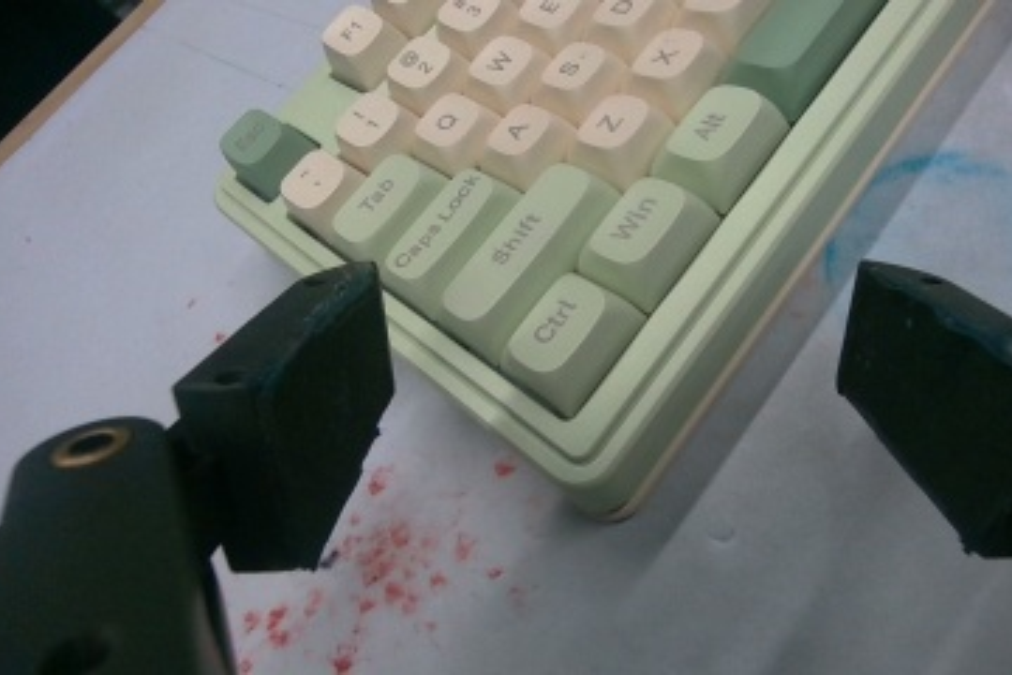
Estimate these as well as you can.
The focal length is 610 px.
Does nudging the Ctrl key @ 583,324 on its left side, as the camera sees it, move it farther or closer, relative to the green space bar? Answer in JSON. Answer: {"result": "closer"}
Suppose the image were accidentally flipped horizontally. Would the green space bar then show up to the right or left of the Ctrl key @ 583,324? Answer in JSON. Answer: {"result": "left"}
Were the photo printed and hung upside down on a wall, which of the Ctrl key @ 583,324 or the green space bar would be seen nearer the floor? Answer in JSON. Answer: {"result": "the green space bar"}
